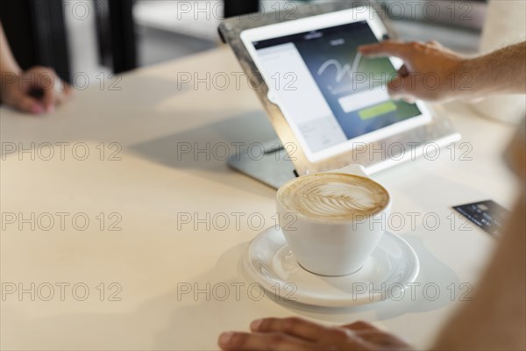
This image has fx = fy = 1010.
Width across the white ceramic cup located at <332, 236>, please.
Answer:
9.0 cm
From the white tablet located at <331, 81>, how far is the dark credit card located at <485, 215>?
Answer:
23.9 cm
I'd like the distance from the camera to the white saucer located at <330, 289>.
Answer:
87.8 cm
Calculate the distance from the white saucer located at <330, 289> to the white ceramic cup located at <332, 236>.
Answer:
4.9 cm
Need to know the nearer one: the white ceramic cup located at <332, 236> or the dark credit card located at <485, 215>.
Answer:
the white ceramic cup
Estimate how far from the lens the white tablet located at <331, 81> is.
Answer:
114.2 cm
narrower than 48 cm, the white tablet located at <331, 81>?
Answer:
yes
What length does the white saucer located at <330, 289> have?
Answer:
15.1 cm
